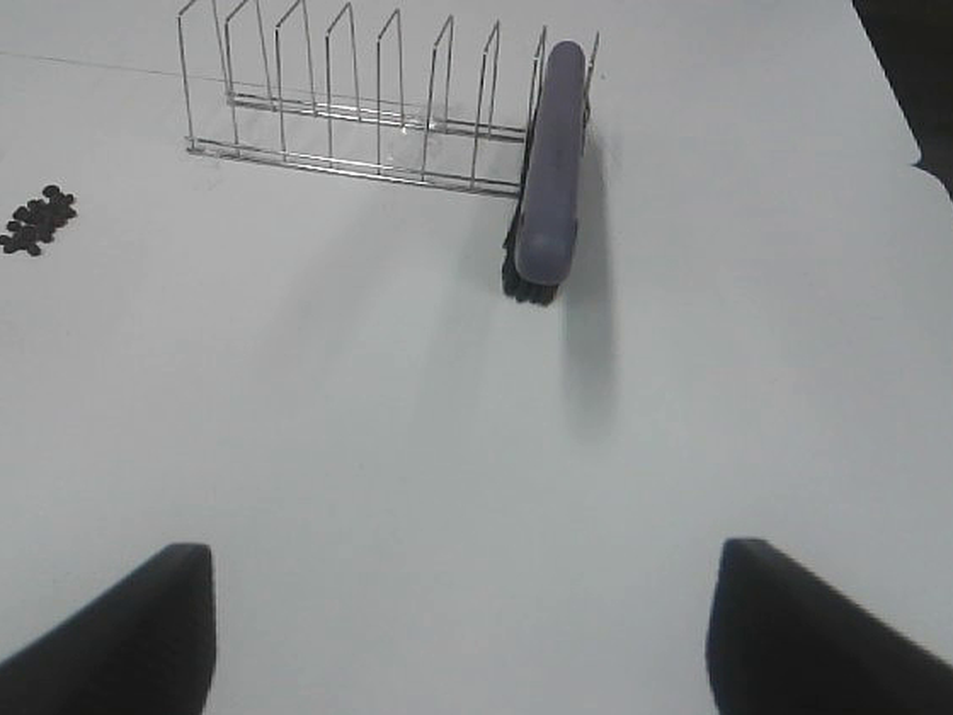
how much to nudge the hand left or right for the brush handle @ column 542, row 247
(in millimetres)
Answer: 44 millimetres right
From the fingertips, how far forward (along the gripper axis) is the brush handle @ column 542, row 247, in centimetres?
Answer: 29.8 centimetres
